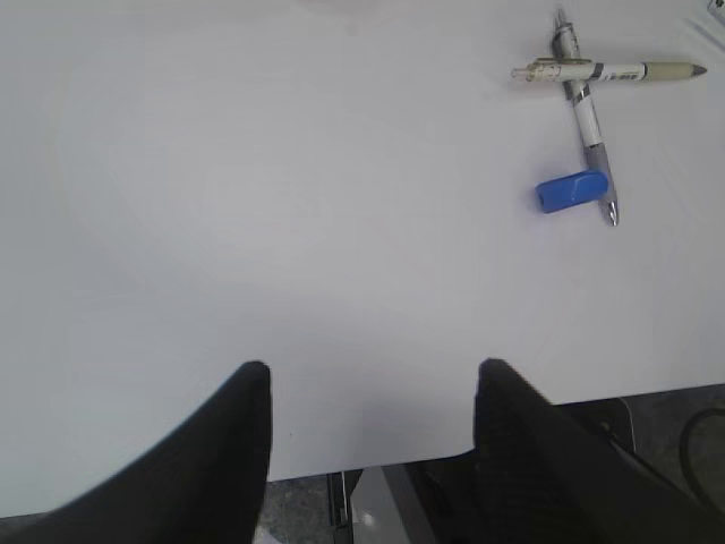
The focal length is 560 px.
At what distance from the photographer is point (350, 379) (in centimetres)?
36.2

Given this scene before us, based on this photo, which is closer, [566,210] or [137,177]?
[137,177]

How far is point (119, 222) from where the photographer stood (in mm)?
352

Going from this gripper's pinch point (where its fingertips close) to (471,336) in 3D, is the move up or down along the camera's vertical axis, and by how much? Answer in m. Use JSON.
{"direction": "down", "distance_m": 0.023}

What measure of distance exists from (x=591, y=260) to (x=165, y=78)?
305 millimetres

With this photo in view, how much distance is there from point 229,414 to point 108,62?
0.330 metres

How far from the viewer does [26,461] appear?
34.2cm

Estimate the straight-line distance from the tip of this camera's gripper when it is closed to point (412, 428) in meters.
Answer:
0.259

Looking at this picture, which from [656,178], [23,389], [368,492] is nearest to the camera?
[23,389]

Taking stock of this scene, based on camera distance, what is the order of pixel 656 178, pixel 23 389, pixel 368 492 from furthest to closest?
pixel 368 492 > pixel 656 178 > pixel 23 389

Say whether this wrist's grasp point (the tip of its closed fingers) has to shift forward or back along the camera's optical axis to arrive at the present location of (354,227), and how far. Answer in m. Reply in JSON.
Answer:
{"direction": "forward", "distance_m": 0.245}

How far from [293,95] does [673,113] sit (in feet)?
0.858

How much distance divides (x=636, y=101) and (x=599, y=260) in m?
0.113

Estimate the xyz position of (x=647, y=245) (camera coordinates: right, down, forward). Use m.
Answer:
(0.195, -0.006, 0.385)

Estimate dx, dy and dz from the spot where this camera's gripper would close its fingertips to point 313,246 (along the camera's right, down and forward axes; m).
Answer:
(-0.035, -0.036, 0.242)

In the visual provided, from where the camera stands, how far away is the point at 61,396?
345 mm

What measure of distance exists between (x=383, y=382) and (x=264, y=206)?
138 mm

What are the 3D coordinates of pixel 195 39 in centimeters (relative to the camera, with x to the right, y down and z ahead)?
(-10.8, -13.8, 36.0)

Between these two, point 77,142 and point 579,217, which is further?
point 579,217

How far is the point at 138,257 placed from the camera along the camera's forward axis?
1.156 feet

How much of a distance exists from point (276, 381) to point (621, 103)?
11.75 inches

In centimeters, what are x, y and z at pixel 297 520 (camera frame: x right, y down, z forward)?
(-13.2, 53.5, 112.6)

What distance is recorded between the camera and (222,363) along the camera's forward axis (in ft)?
1.162

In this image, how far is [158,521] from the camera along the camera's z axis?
0.065 metres

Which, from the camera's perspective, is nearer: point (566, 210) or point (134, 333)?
point (134, 333)

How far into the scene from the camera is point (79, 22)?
1.161 ft

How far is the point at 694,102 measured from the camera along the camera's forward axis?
392 mm
